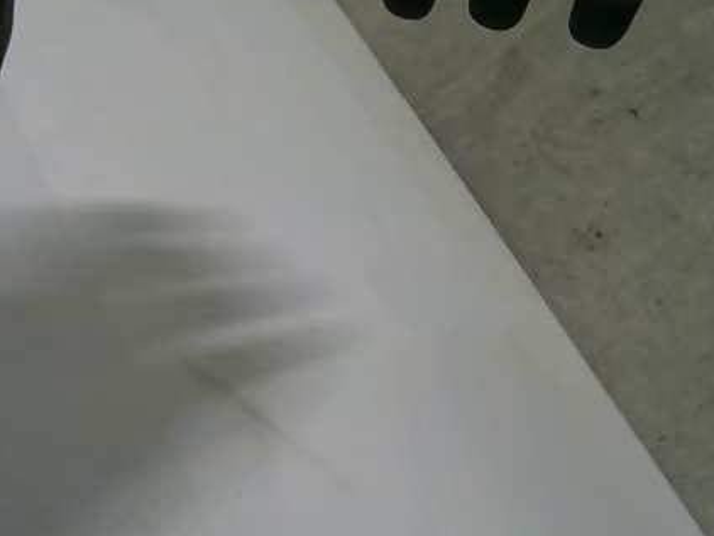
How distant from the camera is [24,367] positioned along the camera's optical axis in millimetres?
168

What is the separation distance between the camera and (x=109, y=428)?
17.9cm

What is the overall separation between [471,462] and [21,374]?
231 mm

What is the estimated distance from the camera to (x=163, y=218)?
0.25 m

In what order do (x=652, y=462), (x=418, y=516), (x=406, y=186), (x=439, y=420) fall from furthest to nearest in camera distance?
(x=652, y=462) → (x=406, y=186) → (x=439, y=420) → (x=418, y=516)

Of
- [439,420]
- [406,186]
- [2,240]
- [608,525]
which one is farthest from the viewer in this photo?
[406,186]

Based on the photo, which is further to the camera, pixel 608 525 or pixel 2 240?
pixel 608 525

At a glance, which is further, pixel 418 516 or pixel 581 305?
pixel 581 305

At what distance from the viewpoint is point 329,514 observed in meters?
0.23

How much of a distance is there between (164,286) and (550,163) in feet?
1.72

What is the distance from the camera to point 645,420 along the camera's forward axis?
2.126 feet

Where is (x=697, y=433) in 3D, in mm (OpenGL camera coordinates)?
(303, -148, -630)

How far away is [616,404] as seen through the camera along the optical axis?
0.66 metres

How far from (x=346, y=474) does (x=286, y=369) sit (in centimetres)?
4.5

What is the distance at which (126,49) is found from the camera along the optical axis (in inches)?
11.95

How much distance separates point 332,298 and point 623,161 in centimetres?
43.1

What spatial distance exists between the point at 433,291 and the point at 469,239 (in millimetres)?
167

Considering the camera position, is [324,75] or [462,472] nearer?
[462,472]

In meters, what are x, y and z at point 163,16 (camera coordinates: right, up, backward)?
(-0.107, 0.140, -0.356)

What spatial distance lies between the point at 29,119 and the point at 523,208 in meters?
0.54

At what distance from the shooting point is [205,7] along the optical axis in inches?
16.27

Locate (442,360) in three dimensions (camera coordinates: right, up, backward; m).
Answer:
(0.047, -0.052, -0.382)

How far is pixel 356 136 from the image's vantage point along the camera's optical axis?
1.645 ft
